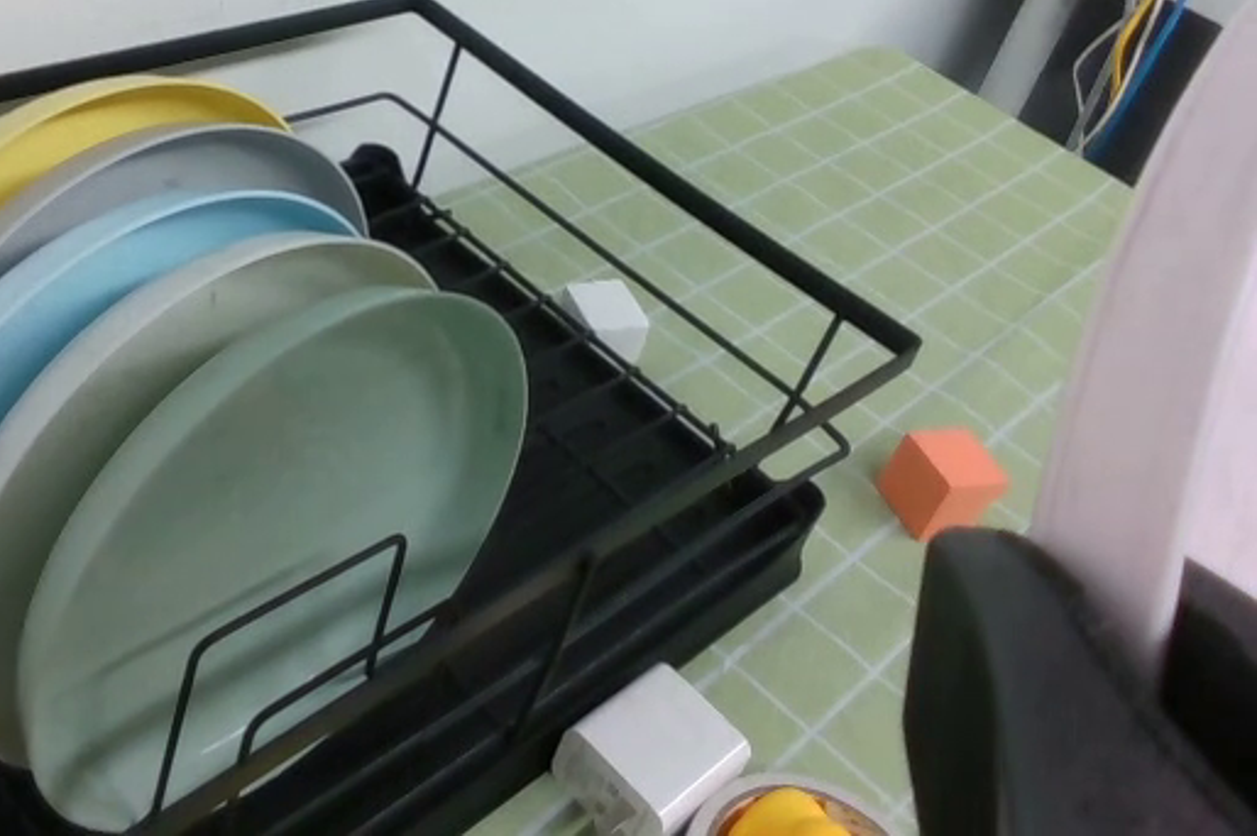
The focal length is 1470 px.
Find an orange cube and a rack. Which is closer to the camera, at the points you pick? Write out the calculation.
Orange cube: at (942, 475), depth ≈ 68.6 cm
Rack: at (661, 507), depth ≈ 47.9 cm
Comparison: 47.9 < 68.6
Closer to the camera: rack
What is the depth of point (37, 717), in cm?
39.5
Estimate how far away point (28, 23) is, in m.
0.586
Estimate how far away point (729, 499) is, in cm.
65.4
